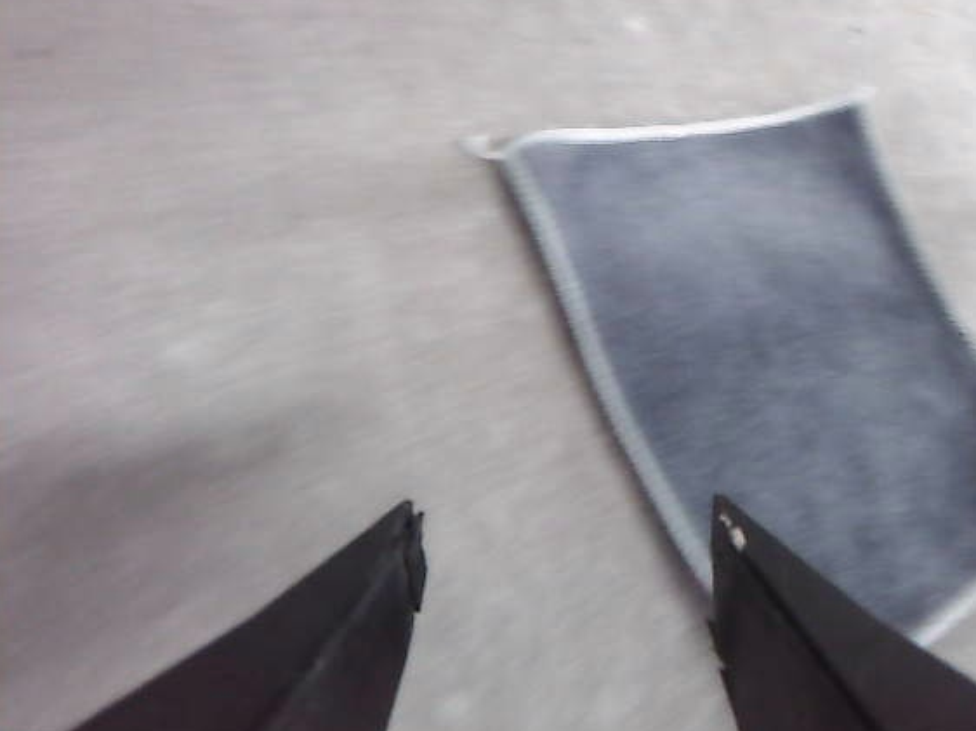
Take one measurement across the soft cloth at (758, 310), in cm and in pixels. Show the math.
True size ~ 24.9 cm
Edge pixels: (645, 128), (944, 607)
Size in pixels = sqrt((944 - 645)**2 + (607 - 128)**2) = 565 px
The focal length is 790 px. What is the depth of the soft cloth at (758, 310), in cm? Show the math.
Depth = focal length * true size / size in pixels = 790 * 24.9 / 565 = 34.8 cm
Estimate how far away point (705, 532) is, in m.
0.295
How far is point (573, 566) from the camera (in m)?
0.268
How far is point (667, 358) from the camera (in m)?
0.322
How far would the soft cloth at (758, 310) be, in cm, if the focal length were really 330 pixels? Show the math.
Depth = focal length * true size / size in pixels = 330 * 24.9 / 565 = 14.5 cm
